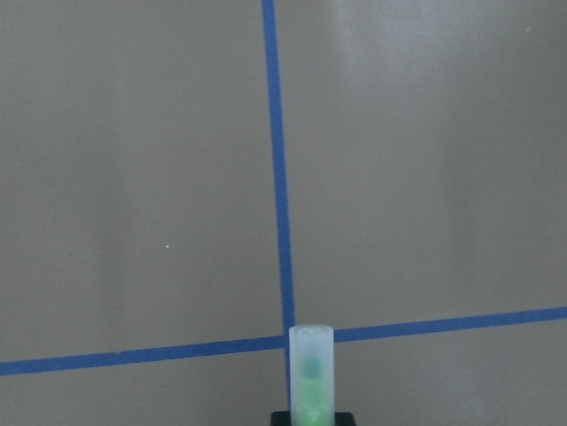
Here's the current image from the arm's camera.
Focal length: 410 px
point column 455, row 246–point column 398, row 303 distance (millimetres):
69
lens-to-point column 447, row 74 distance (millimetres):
352
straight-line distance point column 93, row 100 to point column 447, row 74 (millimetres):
294
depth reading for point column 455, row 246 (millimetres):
347
